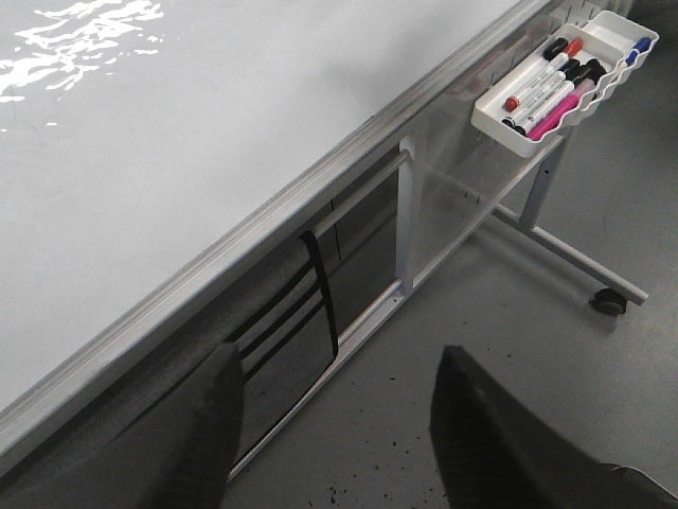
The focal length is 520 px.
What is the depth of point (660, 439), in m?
1.05
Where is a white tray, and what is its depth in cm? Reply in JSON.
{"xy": [560, 73], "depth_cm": 62.3}
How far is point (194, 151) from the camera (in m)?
0.32
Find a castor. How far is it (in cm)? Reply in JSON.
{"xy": [610, 302], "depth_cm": 118.4}
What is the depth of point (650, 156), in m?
1.46
